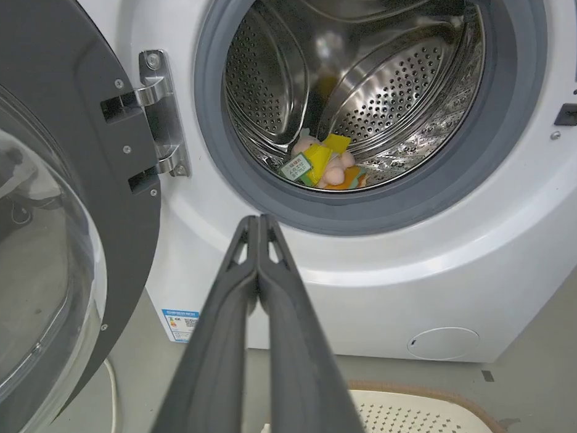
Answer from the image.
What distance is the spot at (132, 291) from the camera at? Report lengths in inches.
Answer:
Roughly 12.8 in from the viewpoint.
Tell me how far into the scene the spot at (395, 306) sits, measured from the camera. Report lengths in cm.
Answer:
Roughly 46.9 cm.
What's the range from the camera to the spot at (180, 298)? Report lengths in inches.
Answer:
It's roughly 19.3 in from the lens.
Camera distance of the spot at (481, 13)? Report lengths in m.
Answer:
0.281 m, roughly.
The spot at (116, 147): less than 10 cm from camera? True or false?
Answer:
False.
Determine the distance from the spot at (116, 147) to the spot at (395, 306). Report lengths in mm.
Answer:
roughly 430 mm
